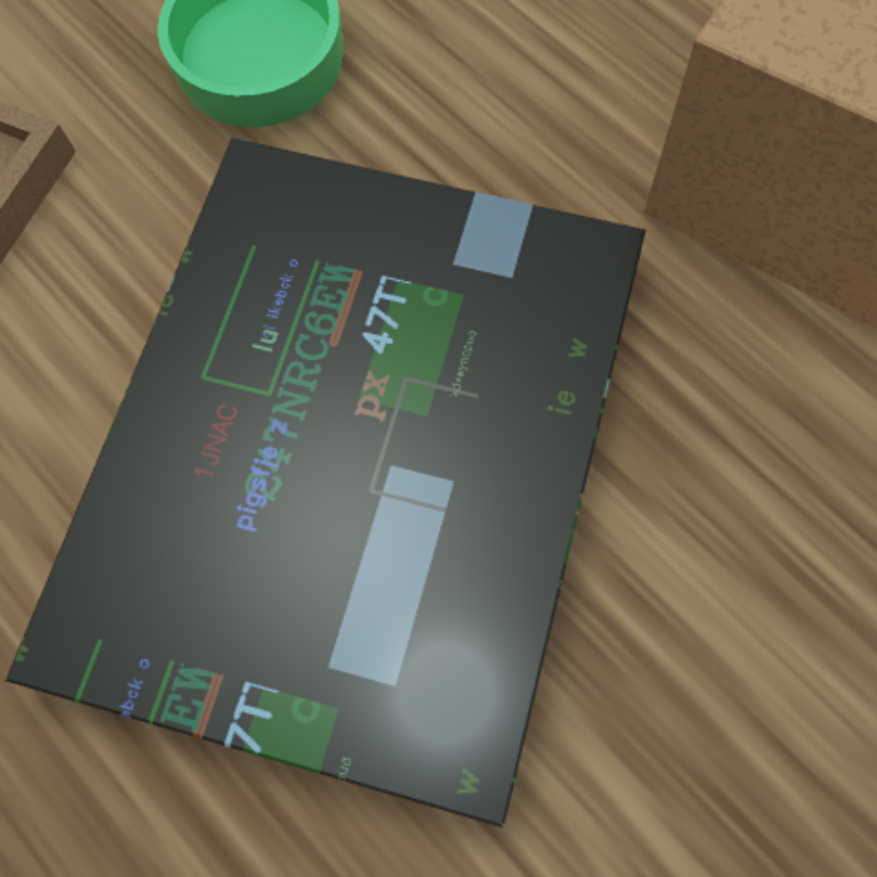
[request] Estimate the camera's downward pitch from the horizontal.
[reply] About 70°.
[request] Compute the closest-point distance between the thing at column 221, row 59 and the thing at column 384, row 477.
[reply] About 17 millimetres.
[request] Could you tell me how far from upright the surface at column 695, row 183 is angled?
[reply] About 0°.
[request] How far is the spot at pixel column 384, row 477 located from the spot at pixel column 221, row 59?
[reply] About 171 millimetres.
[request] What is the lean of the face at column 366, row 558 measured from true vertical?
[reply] About 90°.
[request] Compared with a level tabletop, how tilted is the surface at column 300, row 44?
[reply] About 0°.
